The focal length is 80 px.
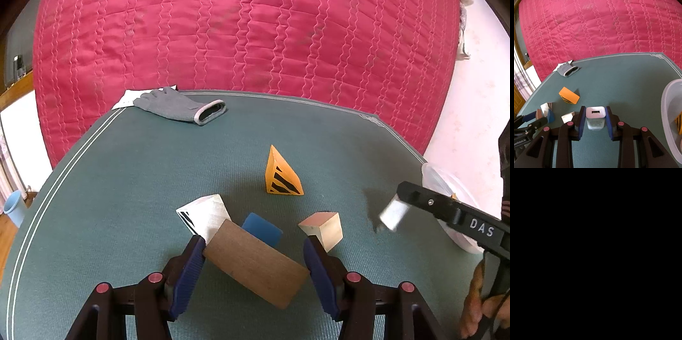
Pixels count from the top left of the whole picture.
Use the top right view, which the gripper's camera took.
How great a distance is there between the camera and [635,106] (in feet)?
0.540

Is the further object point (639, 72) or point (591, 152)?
point (639, 72)

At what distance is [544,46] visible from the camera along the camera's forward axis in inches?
20.65

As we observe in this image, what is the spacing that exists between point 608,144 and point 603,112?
0.070 meters

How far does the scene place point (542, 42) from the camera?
0.505m

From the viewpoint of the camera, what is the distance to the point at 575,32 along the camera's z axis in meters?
0.435

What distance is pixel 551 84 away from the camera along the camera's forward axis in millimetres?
360

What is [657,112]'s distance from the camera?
0.134 m

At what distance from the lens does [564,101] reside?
0.777 ft

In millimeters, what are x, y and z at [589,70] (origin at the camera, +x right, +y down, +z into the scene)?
(-37, -61, 361)

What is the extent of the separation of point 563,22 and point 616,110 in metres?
0.609

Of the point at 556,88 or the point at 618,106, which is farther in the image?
the point at 556,88

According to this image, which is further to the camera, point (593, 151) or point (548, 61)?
point (548, 61)

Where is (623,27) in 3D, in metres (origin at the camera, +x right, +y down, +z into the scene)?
(0.150, -0.333, 0.363)

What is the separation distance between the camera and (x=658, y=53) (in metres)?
0.356

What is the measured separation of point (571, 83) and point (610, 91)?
167mm

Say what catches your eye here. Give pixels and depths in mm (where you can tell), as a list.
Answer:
- white USB charger (595,112): 110 mm
- clear plastic bowl (664,103)

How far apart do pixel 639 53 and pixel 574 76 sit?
391 millimetres
